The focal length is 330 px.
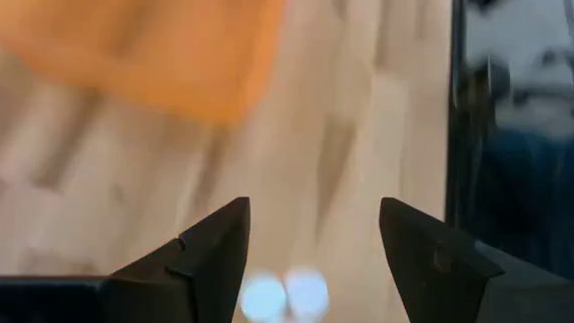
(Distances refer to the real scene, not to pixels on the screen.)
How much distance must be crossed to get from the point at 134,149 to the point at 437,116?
0.991ft

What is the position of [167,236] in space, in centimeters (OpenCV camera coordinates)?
(-9.1, 5.7, 24.8)

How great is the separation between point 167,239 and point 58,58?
173 millimetres

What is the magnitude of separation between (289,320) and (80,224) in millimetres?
164

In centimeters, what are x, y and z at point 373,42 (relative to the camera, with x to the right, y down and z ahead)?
(9.6, -13.2, 35.6)

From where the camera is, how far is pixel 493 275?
5.9 cm

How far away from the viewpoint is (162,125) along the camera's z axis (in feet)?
0.887

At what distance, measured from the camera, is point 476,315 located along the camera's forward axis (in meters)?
0.060

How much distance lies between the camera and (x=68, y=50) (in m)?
0.267

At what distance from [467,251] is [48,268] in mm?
261

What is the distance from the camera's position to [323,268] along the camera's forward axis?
27.1 centimetres

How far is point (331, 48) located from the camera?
339 millimetres

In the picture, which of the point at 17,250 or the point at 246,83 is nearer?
the point at 17,250

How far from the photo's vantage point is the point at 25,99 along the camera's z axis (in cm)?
24.9

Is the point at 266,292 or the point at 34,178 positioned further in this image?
the point at 34,178

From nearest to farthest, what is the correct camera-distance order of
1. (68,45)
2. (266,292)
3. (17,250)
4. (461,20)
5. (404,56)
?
(266,292)
(17,250)
(68,45)
(404,56)
(461,20)

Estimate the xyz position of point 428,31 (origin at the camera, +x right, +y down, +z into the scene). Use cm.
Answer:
(17.0, -15.6, 38.4)

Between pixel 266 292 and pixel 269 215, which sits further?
pixel 269 215

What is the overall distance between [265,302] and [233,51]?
0.224 meters

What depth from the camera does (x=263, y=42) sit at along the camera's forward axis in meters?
0.319

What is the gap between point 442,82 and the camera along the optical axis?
0.366 m

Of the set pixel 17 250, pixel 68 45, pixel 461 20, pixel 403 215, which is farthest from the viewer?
pixel 461 20

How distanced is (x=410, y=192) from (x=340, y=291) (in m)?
0.117
